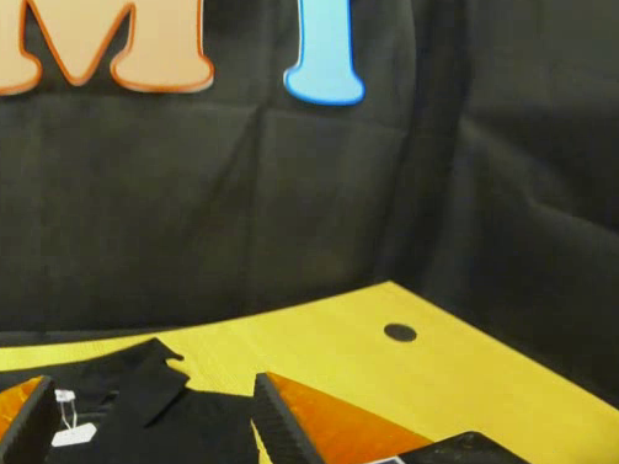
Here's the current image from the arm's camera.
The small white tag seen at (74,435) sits twenty-six centimetres from the camera.
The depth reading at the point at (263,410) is thirteen centimetres.
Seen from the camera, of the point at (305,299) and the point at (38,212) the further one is the point at (305,299).
